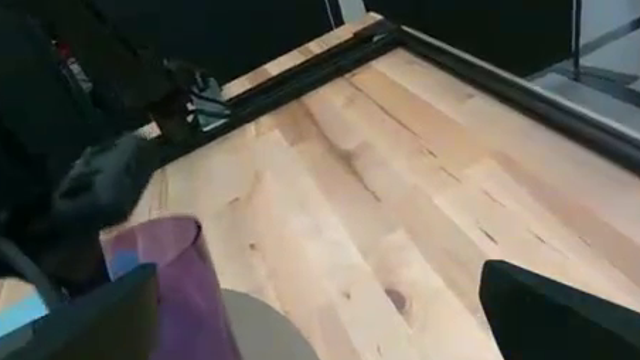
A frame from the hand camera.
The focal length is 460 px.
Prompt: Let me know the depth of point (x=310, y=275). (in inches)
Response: 17.1 in

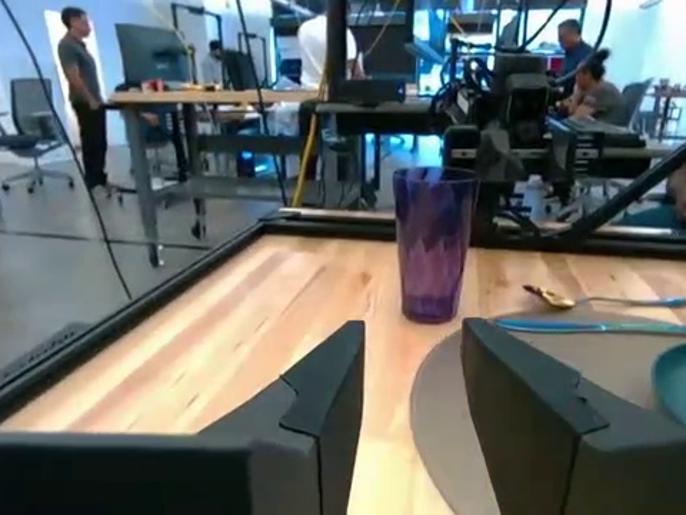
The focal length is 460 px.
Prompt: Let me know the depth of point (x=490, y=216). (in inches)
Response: 28.7 in

